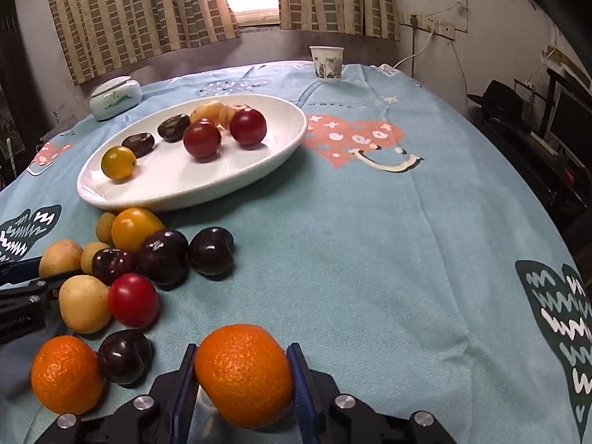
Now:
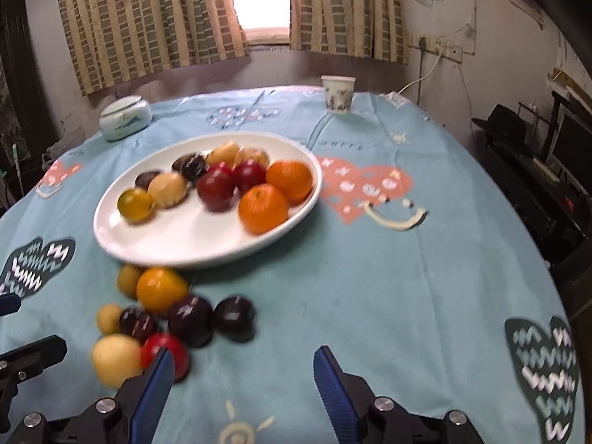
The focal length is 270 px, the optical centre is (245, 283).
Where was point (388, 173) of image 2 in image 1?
[378, 126]
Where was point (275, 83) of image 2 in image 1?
[266, 60]
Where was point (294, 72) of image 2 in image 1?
[286, 52]
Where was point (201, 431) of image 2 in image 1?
hidden
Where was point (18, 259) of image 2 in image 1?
[6, 231]
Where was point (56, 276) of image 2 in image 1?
[41, 239]
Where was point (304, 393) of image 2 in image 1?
[292, 329]
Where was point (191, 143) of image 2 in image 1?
[177, 108]
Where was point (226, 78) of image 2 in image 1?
[218, 60]
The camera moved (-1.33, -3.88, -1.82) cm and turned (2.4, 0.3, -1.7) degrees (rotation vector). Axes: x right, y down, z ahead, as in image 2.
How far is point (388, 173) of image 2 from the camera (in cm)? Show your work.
Same point in image 1: (378, 126)
Lens distortion: too large to triangulate
Estimated depth: about 29.3 cm
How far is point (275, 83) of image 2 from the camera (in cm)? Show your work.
Same point in image 1: (266, 60)
Lens distortion: too large to triangulate
Estimated depth: about 94.0 cm
